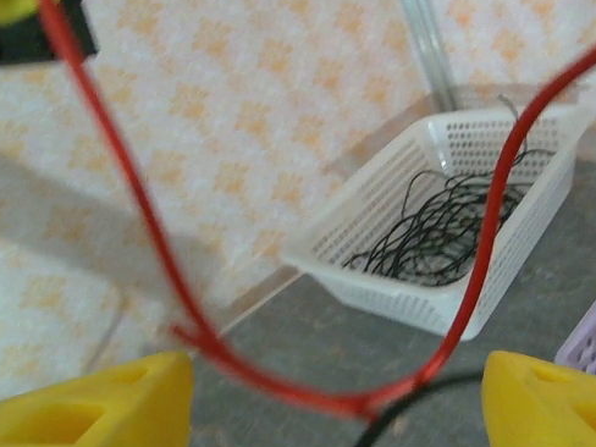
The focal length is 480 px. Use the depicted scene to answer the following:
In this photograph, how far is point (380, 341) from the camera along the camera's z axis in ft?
1.731

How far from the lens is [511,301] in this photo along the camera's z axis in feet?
1.599

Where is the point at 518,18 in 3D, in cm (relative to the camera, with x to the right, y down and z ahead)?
(30.6, -28.4, 62.3)

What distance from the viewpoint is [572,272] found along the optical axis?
1.575 feet

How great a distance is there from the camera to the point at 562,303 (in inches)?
17.92

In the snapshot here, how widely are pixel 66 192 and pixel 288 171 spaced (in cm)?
30.8

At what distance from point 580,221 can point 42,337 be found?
69.6cm

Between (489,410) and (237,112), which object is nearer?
(489,410)

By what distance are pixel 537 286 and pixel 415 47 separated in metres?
0.476

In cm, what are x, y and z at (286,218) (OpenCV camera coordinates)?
(-1.7, -1.0, 76.9)

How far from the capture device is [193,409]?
0.581 metres

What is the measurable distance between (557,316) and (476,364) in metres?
0.092

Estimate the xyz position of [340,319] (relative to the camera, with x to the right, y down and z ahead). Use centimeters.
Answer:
(5.2, 11.6, 58.7)

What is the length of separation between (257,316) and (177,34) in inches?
15.47

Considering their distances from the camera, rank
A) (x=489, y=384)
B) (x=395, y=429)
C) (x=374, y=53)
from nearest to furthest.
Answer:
1. (x=489, y=384)
2. (x=395, y=429)
3. (x=374, y=53)

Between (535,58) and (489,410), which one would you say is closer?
(489,410)

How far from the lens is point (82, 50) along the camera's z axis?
0.135 m

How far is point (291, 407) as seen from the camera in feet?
1.674

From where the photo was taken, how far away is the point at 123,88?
2.032ft

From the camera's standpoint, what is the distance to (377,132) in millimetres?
800

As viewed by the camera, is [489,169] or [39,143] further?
[489,169]

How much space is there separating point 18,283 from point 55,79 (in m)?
0.259

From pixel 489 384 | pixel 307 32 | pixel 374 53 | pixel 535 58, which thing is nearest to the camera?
pixel 489 384
